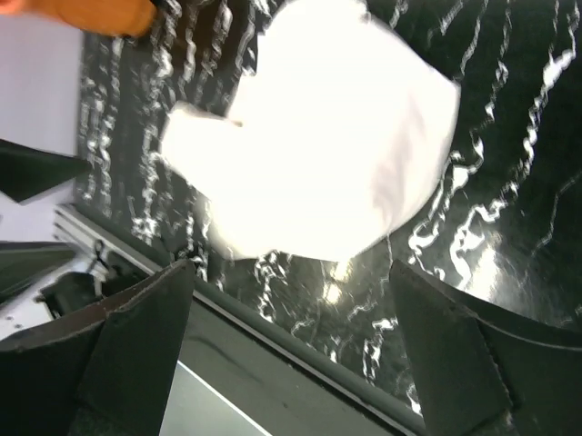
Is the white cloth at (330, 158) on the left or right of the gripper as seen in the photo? I'd say right.
